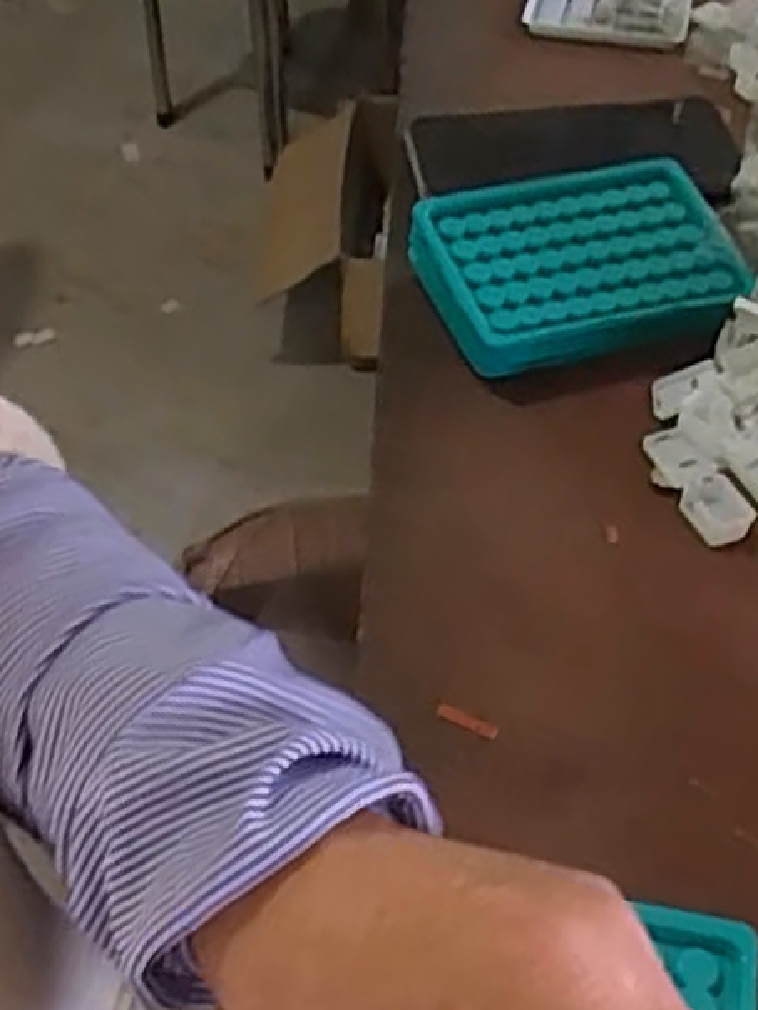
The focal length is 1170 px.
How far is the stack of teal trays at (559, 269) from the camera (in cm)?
52.5
